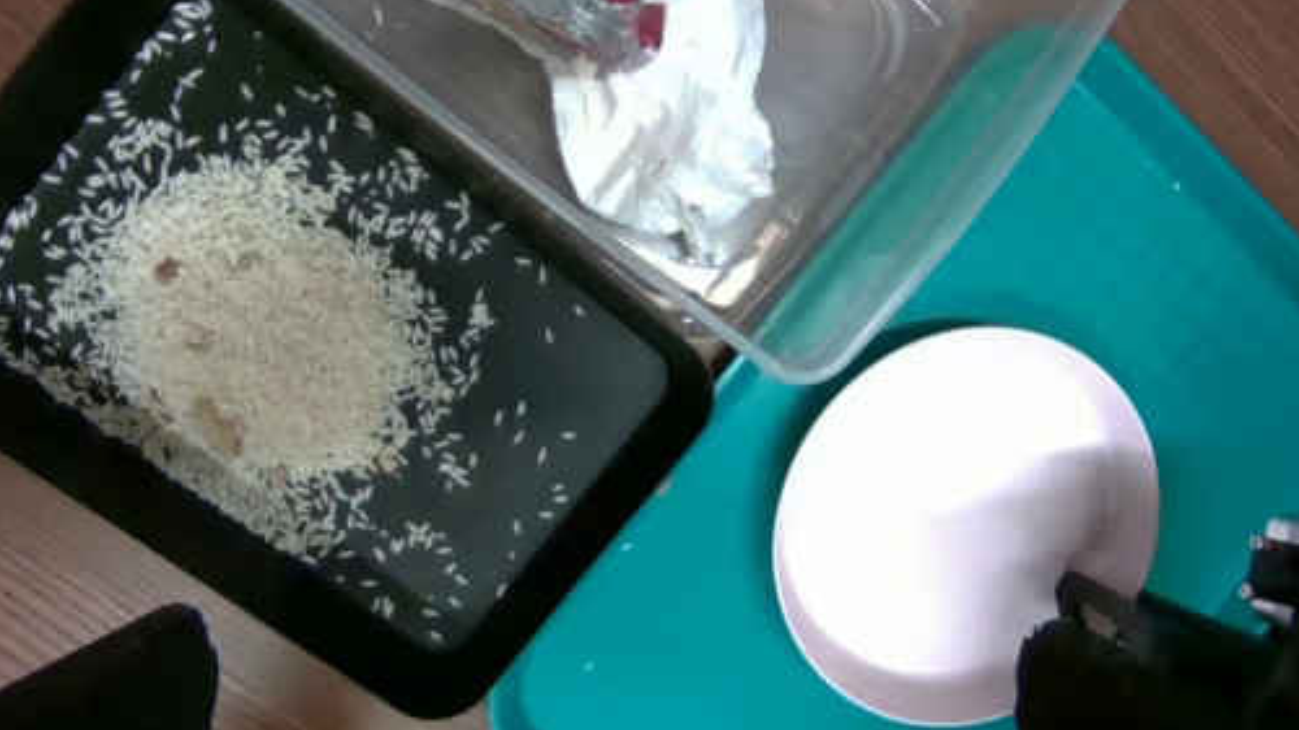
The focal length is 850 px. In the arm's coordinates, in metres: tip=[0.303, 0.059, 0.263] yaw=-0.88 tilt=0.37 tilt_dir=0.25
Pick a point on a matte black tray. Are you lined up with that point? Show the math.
Matte black tray: at (580, 380)
Going straight down, the gripper lands at: (516, 355)
Gap right in the picture ~ 0.027 m
Gap up in the picture ~ -0.011 m
Picture right, in the arm's axes = (cos(yaw), sin(yaw)) = (cos(-0.88), sin(-0.88)) = (0.637, -0.771)
Picture up, in the arm's axes = (-sin(yaw), cos(yaw)) = (0.771, 0.637)
Move = gap right * picture right + gap up * picture up = 0.027 * (0.637, -0.771) + (-0.011) * (0.771, 0.637) = (0.009, -0.028) m
Goal = tip + move = (0.303, 0.059) + (0.009, -0.028) = (0.312, 0.031) m
Distance to move = sqrt(0.009**2 + (-0.028)**2) = 0.029 m
Lined up (within 0.02 m)? 0.029 >= 0.02, so no
